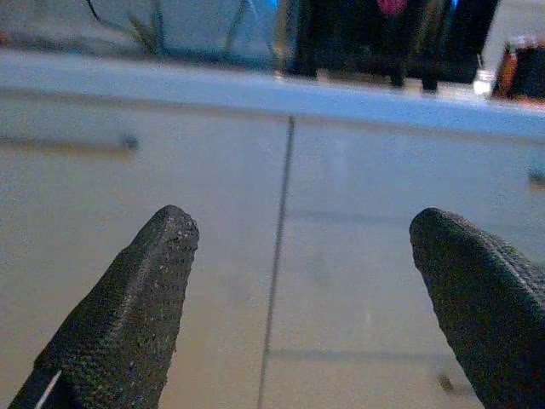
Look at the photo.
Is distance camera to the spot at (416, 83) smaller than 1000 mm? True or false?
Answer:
true
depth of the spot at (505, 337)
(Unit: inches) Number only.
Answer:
2.5
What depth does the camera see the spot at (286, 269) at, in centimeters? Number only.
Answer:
46.2
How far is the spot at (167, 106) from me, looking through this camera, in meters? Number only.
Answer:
0.359
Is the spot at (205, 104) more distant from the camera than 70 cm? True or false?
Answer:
false
